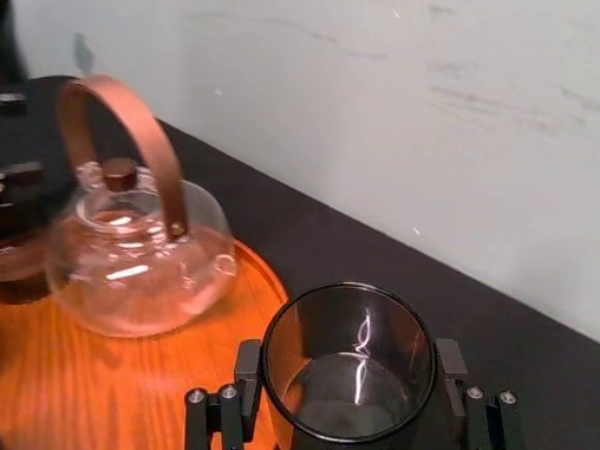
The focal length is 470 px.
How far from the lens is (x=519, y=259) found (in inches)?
15.20

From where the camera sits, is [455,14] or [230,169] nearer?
[455,14]

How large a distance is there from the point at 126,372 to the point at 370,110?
0.971 feet

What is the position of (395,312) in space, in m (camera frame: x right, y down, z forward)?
(0.039, 0.036, 0.189)

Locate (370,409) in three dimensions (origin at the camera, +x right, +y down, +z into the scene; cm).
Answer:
(3.0, 7.8, 19.6)

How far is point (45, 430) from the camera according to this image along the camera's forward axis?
0.311m

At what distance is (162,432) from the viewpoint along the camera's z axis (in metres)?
0.307

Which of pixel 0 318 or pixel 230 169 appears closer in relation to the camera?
pixel 0 318

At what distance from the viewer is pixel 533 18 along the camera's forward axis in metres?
0.297

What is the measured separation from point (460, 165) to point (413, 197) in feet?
0.202

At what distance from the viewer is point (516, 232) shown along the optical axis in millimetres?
376

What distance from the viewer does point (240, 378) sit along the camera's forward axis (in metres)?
0.168

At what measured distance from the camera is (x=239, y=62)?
20.57 inches

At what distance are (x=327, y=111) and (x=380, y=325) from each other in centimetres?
30.7

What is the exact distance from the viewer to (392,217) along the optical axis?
46.7cm

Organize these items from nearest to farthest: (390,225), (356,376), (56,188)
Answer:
1. (356,376)
2. (390,225)
3. (56,188)

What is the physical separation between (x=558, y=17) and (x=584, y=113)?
6.7cm

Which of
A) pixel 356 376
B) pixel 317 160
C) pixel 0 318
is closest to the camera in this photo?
pixel 356 376

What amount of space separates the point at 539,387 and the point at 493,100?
215 millimetres

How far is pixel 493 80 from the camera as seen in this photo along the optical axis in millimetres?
334

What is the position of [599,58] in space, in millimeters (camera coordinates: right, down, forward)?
(192, -107, 281)

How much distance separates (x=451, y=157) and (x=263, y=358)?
0.278m
